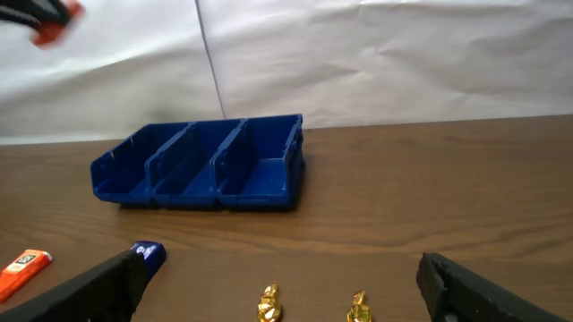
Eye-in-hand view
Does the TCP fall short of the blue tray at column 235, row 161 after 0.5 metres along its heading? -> No
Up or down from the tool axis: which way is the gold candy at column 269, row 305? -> Down
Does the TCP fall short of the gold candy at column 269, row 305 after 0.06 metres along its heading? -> Yes
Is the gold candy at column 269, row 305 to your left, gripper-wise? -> Yes
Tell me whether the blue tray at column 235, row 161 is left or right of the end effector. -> Left
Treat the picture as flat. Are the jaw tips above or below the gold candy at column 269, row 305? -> Above
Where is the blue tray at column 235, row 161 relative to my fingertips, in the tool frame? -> 0.079 metres to the left / 0.131 metres down / 0.313 metres forward
